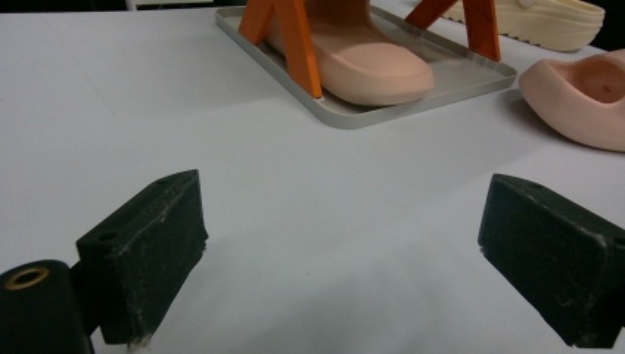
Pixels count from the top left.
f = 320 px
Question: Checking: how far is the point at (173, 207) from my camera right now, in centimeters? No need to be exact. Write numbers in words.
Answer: Eight centimetres.

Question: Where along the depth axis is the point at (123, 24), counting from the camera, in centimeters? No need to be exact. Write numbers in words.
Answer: Thirty-three centimetres.

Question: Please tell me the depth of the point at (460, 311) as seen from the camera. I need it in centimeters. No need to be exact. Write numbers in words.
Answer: Fourteen centimetres.

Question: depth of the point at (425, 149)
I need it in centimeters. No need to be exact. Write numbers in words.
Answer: Twenty-three centimetres.

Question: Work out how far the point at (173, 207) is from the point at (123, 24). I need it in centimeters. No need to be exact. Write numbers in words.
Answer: Thirty-four centimetres.

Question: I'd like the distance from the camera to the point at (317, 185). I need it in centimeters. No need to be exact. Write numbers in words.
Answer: Nineteen centimetres.

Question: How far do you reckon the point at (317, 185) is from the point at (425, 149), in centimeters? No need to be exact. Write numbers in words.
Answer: Nine centimetres.

